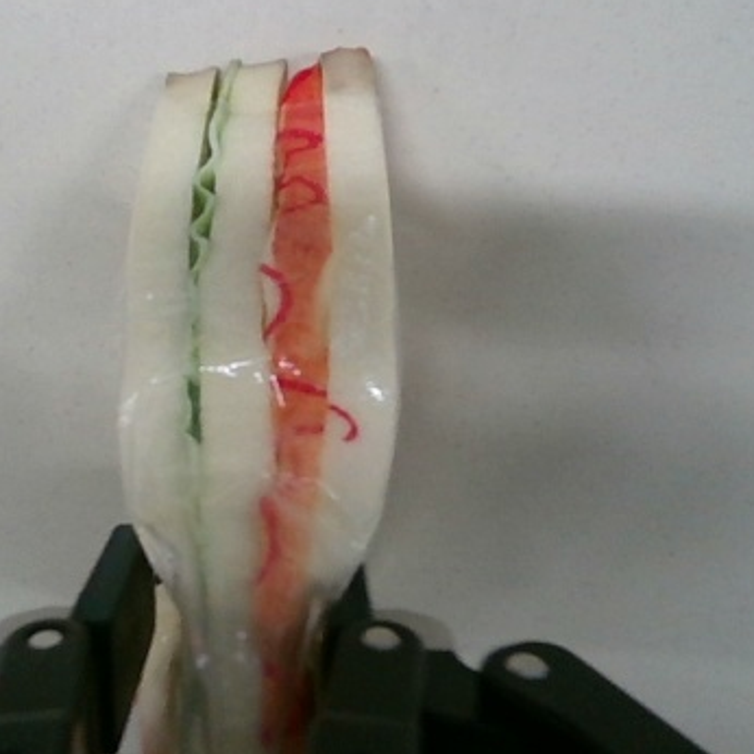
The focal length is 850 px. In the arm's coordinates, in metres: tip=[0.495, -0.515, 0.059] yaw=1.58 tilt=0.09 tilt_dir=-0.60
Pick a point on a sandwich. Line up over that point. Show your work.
Sandwich: at (260, 397)
Spot straight below the gripper: (239, 569)
Offset right in the picture ≈ 0.006 m
Offset up in the picture ≈ 0.041 m
Picture right, in the arm's axes = (cos(yaw), sin(yaw)) = (cos(1.58), sin(1.58)) = (-0.009, 1.000)
Picture up, in the arm's axes = (-sin(yaw), cos(yaw)) = (-1.000, -0.009)
Move = offset right · picture right + offset up · picture up = 0.006 · (-0.009, 1.000) + 0.041 · (-1.000, -0.009) = (-0.041, 0.006) m
Target = tip + move = (0.495, -0.515) + (-0.041, 0.006) = (0.454, -0.509) m
Distance to move = √((-0.041)² + 0.006²) = 0.041 m
Lined up before moving (within 0.02 m)? 0.041 ≥ 0.02, so no
